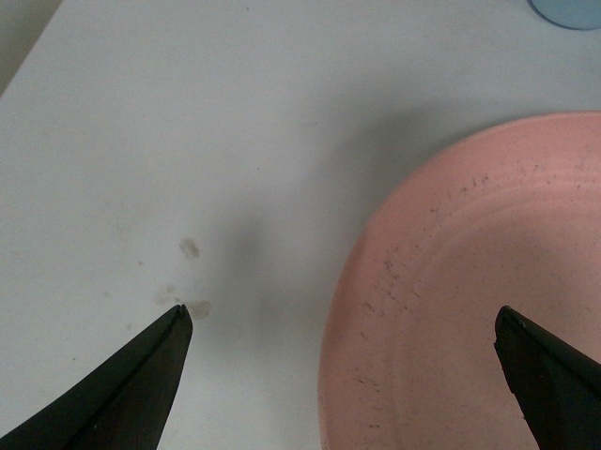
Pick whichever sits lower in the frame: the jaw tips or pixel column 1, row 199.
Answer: the jaw tips
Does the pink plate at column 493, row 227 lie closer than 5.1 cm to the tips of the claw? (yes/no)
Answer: no
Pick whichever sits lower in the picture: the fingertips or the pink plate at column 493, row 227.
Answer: the fingertips
